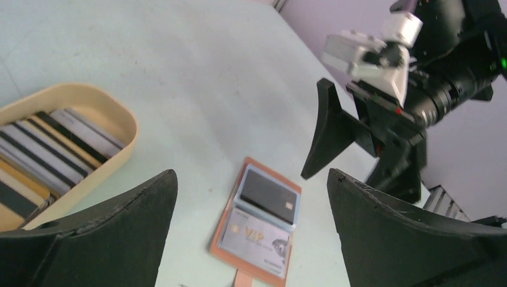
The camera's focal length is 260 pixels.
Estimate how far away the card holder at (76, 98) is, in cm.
26.7
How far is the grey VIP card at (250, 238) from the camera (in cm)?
33.6
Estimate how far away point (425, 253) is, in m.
0.064
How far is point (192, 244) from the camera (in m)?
0.289
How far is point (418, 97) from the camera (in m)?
0.235
